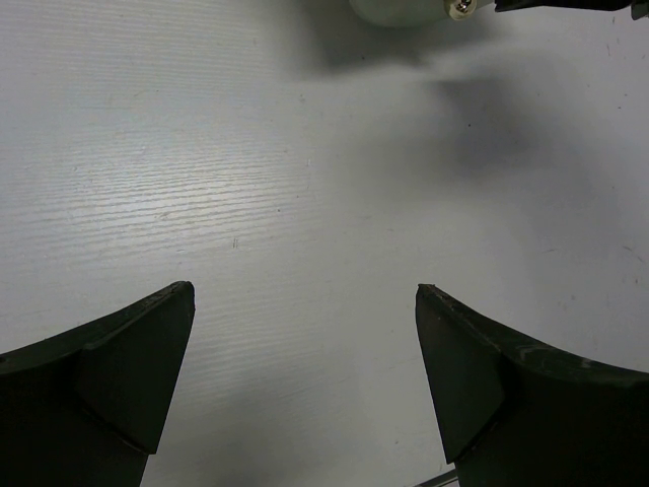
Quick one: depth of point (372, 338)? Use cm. Point (372, 338) sits about 30.1 centimeters away.
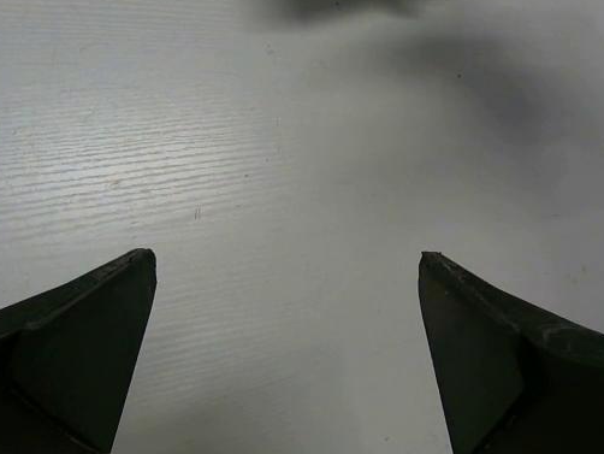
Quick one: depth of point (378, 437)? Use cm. Point (378, 437) sits about 31.2 centimeters away.
